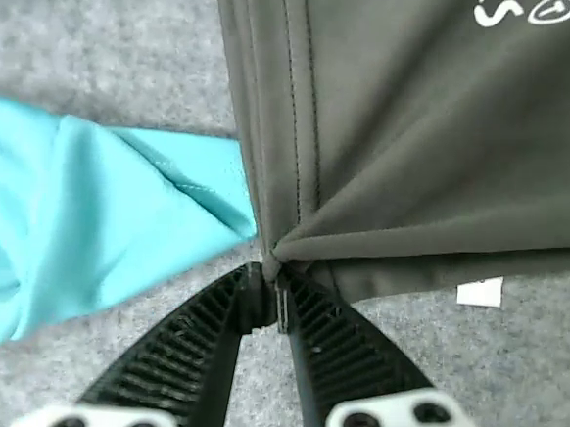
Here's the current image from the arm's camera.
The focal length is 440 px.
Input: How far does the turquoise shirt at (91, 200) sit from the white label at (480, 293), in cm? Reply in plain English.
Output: The real-world distance between the white label at (480, 293) and the turquoise shirt at (91, 200) is approximately 12.6 centimeters.
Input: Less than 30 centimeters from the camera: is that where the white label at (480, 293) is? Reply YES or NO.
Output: YES
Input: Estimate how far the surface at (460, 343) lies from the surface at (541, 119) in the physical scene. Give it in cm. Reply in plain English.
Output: Straight-line distance, the surface at (541, 119) to the surface at (460, 343): 7.5 centimeters.
